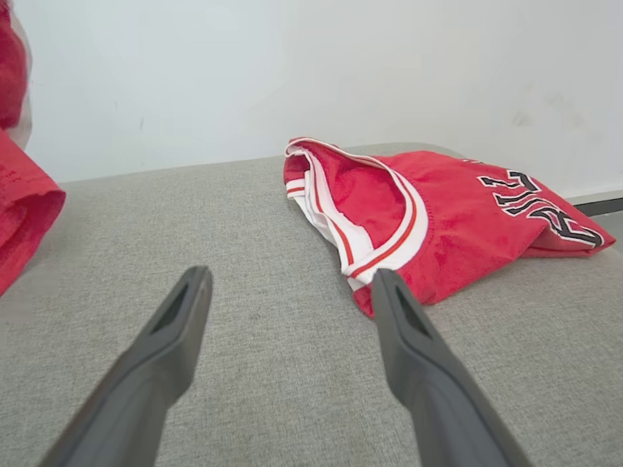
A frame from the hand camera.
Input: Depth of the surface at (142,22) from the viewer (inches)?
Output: ~23.7 inches.
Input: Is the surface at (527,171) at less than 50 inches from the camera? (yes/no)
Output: Yes.
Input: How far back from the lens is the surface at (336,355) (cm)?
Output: ~22.1 centimeters.
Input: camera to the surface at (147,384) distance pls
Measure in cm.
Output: ~7.2 centimeters.
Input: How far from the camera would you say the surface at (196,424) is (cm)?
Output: ~19.0 centimeters.
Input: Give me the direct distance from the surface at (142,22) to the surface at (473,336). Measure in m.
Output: ~0.630 meters.
